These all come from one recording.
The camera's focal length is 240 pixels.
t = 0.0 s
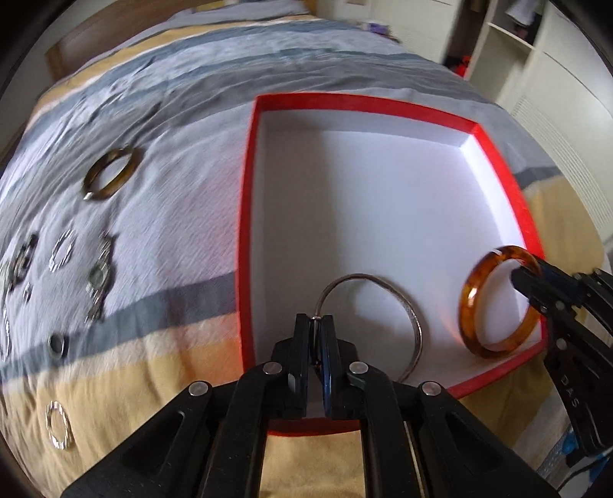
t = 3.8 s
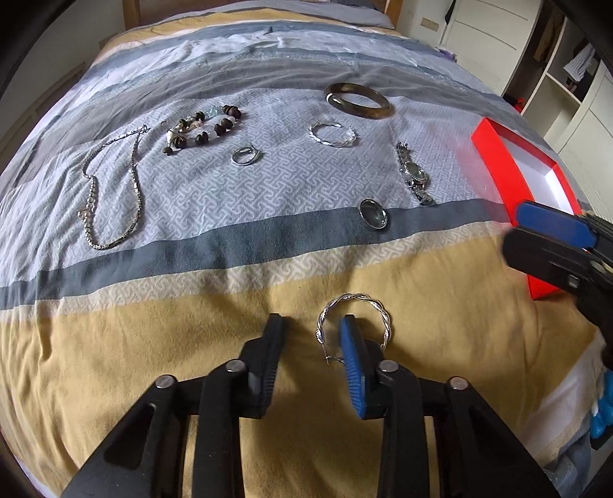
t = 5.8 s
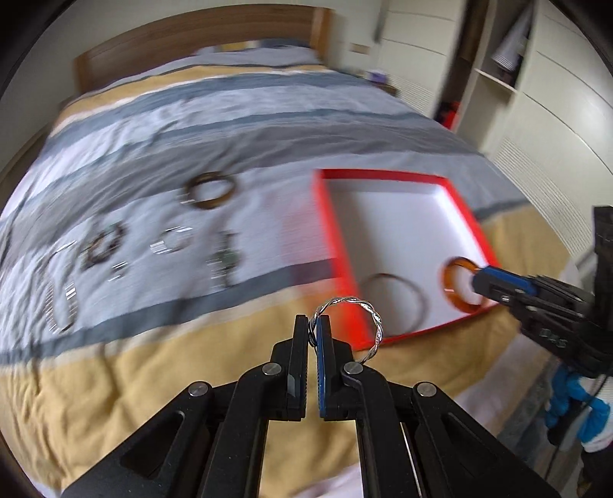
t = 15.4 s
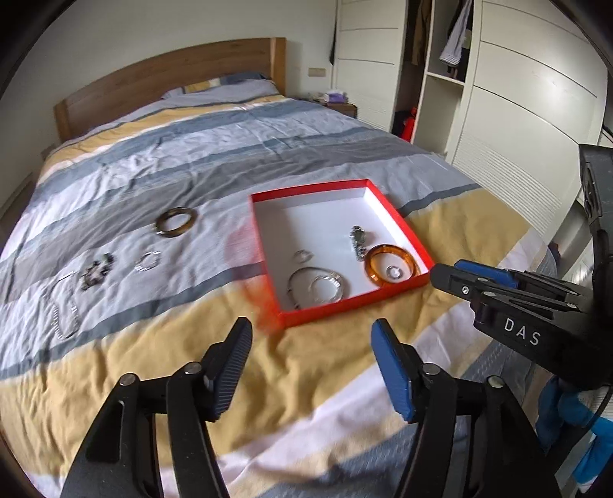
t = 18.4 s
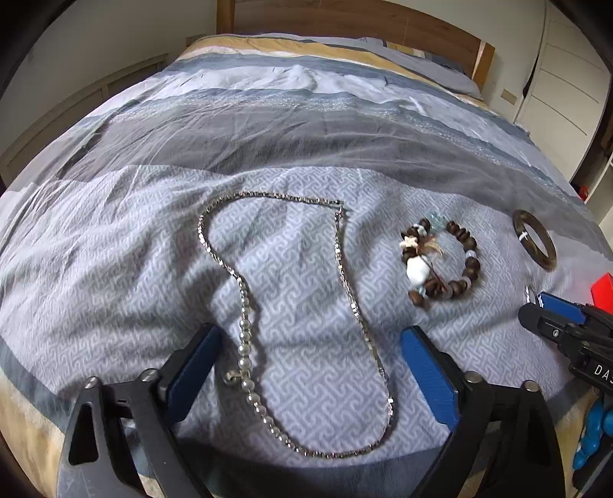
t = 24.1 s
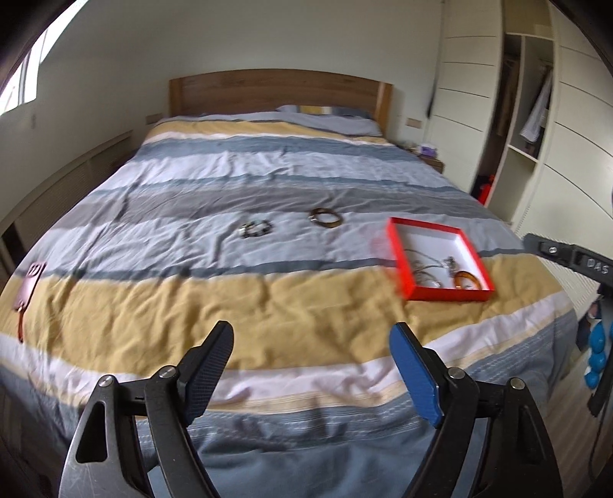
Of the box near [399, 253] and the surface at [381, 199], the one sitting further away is the surface at [381, 199].
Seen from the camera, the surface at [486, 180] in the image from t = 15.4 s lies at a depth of 37.9 inches.
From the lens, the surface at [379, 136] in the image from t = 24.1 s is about 60.2 inches away.
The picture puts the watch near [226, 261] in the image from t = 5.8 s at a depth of 9.1 inches.
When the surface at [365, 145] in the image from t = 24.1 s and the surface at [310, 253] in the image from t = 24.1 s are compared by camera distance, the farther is the surface at [365, 145] in the image from t = 24.1 s.
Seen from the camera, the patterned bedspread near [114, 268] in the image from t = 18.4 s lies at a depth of 3.9 inches.
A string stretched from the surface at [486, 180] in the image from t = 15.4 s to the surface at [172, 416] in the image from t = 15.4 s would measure 56.2 inches.
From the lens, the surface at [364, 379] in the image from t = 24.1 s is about 10.3 inches away.
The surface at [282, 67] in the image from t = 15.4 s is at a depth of 53.8 inches.
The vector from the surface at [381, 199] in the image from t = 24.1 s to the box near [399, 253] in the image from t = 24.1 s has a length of 11.5 inches.
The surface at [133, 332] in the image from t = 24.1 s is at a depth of 10.3 inches.
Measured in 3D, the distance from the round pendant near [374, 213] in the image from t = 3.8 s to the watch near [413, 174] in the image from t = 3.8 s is 2.5 inches.
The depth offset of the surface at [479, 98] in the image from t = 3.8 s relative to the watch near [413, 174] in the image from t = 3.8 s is 7.5 inches.
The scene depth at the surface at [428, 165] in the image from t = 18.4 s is 7.7 inches.
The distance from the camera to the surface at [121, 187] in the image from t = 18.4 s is 5.4 inches.
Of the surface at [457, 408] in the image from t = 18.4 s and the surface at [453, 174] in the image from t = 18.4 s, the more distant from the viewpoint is the surface at [453, 174] in the image from t = 18.4 s.
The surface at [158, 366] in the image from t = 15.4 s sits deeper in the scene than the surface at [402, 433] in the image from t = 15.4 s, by 1.4 inches.
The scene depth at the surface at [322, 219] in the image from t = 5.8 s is 11.0 inches.
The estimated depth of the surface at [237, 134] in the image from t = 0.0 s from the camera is 7.2 inches.
